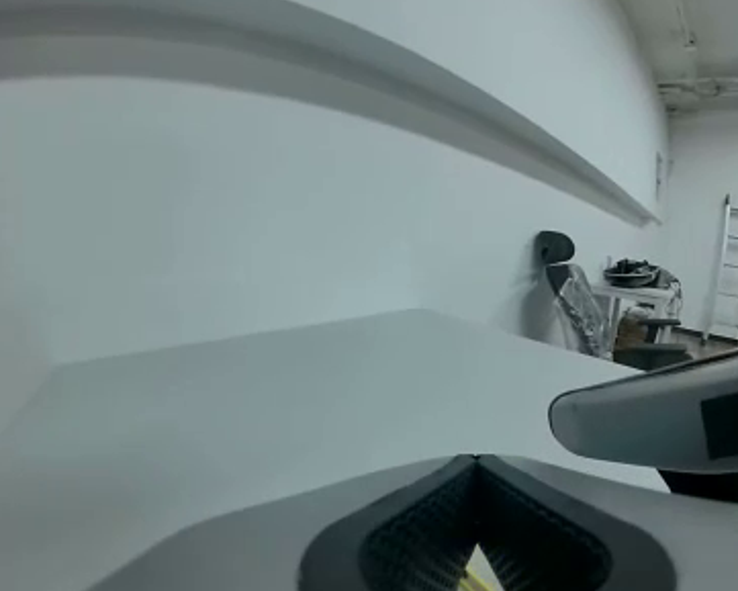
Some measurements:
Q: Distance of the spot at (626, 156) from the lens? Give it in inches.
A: 64.7 in
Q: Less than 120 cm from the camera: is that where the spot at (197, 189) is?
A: Yep
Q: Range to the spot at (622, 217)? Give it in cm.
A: 208.0 cm
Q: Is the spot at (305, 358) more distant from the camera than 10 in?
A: Yep
